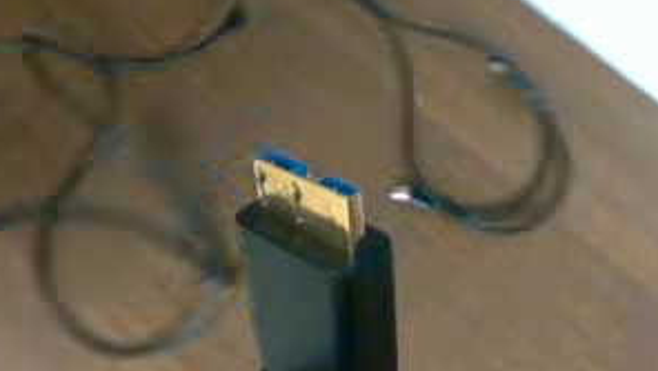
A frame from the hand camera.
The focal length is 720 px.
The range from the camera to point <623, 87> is 0.616 m.
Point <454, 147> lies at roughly 0.580 m from the camera.
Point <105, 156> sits 0.538 m from the camera.
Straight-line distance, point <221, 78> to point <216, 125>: 0.039 m.
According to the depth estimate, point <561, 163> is 0.589 m from the camera.
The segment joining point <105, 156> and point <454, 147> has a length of 0.270 m.
